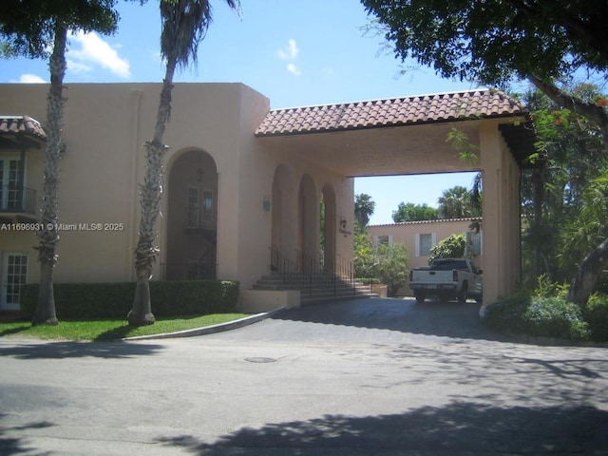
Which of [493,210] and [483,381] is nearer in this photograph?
[483,381]

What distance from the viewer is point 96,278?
19969 millimetres

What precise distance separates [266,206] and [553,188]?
10095mm

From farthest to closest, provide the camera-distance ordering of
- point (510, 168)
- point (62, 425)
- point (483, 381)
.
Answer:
point (510, 168) → point (483, 381) → point (62, 425)

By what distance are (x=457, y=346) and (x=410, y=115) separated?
25.2 ft

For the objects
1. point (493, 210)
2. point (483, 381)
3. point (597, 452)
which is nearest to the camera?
point (597, 452)

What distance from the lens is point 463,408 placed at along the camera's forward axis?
22.5ft

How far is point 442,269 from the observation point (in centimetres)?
2291

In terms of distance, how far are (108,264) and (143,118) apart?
503 centimetres

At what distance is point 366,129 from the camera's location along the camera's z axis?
60.8ft

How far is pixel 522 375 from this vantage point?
9023 millimetres

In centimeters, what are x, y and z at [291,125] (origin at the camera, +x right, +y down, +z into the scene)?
(-43, -341, 2002)

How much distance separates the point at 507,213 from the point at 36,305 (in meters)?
15.1

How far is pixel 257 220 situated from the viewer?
68.0ft

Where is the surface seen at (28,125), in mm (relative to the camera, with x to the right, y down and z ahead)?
(-8654, -3202, 18812)

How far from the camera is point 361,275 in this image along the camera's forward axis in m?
35.6

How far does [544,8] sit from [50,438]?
6648 millimetres

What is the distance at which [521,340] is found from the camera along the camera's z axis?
1413 centimetres

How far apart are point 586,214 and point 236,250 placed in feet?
35.5

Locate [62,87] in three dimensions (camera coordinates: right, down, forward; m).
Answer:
(-6.59, -3.82, 16.36)

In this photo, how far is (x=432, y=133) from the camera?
18969 millimetres

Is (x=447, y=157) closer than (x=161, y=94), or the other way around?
(x=161, y=94)

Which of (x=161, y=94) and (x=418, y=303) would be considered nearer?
(x=161, y=94)
